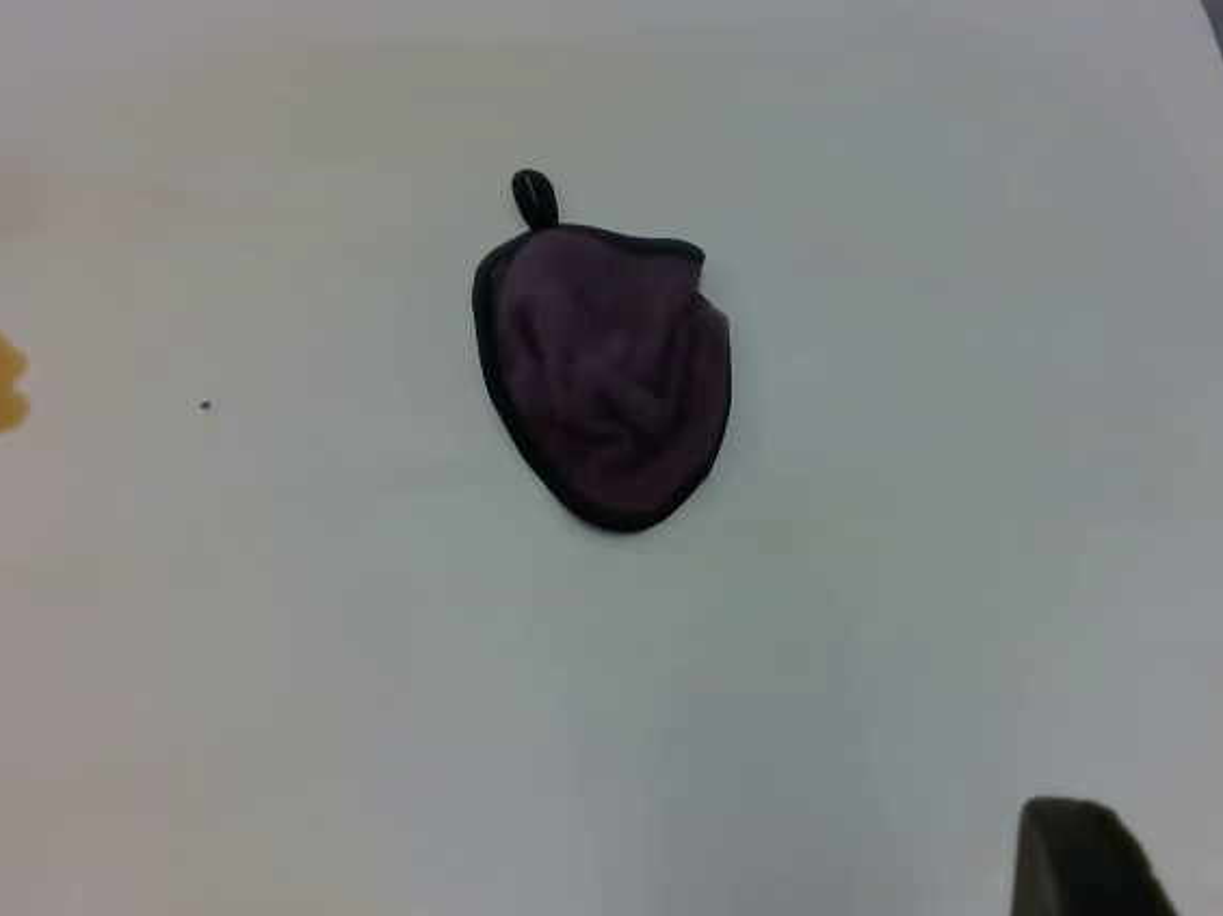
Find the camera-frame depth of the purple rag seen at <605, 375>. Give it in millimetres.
Roughly 577 mm from the viewpoint.
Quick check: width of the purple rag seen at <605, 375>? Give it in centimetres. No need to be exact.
Around 13 cm across.
